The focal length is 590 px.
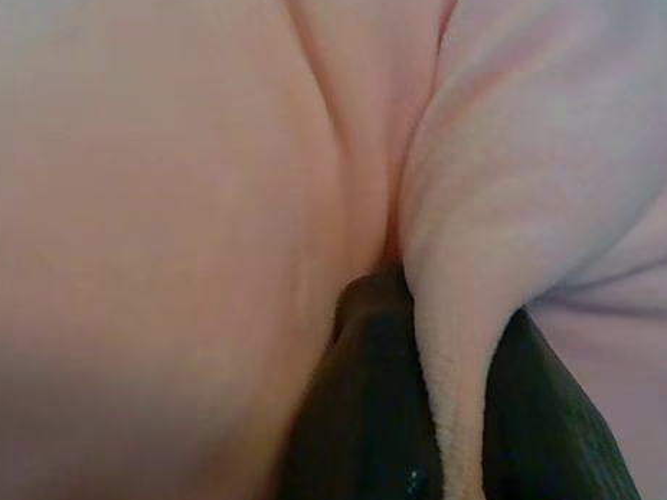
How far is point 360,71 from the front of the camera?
4.05 inches

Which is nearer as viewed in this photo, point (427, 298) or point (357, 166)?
point (427, 298)

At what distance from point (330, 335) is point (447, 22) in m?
0.066

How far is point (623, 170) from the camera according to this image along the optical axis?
0.089 metres

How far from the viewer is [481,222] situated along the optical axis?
0.250ft

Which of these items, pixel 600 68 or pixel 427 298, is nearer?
pixel 427 298

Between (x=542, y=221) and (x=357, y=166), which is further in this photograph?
(x=357, y=166)

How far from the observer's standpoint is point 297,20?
104mm

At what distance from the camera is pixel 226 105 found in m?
0.090

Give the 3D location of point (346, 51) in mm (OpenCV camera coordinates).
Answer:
(2, -35, 103)

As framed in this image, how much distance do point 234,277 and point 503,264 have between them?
0.114ft

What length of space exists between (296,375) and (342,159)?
0.128 ft

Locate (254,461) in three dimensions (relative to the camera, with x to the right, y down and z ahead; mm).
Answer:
(-9, 24, 69)

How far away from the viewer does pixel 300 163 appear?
0.094 m

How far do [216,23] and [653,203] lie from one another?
7.8 cm

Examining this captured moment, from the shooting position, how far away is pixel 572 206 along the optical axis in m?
0.081

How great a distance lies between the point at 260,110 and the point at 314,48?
1.9 cm

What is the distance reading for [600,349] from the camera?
0.098 metres

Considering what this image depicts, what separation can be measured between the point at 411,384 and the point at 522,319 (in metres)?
0.016

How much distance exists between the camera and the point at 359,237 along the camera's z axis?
0.096 meters

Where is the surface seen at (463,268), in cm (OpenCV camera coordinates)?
(1.6, 0.2, 7.0)
